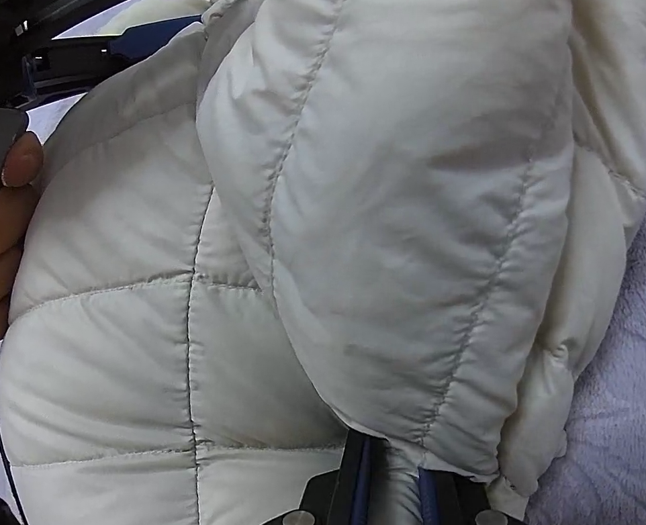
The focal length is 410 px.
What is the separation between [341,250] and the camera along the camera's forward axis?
86 mm

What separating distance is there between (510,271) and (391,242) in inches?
0.98

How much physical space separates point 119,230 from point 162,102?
0.191ft

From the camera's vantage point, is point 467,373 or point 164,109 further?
point 164,109

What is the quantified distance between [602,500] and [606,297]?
0.057m

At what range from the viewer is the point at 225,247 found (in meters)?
0.136

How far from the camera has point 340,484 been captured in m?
0.079

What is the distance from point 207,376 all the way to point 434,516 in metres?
0.085

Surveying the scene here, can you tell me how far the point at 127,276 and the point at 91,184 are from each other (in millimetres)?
56

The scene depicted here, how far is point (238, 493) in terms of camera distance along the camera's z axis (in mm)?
109

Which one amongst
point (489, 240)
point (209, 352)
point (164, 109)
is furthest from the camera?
point (164, 109)

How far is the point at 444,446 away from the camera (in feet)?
0.267

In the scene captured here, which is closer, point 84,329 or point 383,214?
point 383,214

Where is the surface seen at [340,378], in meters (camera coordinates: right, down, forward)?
(0.004, 0.026, 0.090)

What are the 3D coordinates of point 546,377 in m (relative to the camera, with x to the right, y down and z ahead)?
(0.051, 0.025, 0.082)

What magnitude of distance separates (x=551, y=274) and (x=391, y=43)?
60mm

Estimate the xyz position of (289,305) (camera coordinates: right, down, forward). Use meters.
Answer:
(-0.008, 0.010, 0.098)

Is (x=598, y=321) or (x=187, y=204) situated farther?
(x=187, y=204)

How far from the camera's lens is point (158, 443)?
0.128 metres

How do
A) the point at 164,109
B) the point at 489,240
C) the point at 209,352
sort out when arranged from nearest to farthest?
the point at 489,240, the point at 209,352, the point at 164,109

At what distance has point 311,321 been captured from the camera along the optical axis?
9.2 cm

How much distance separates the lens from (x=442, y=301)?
8.0 centimetres

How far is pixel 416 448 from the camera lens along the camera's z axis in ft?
0.283
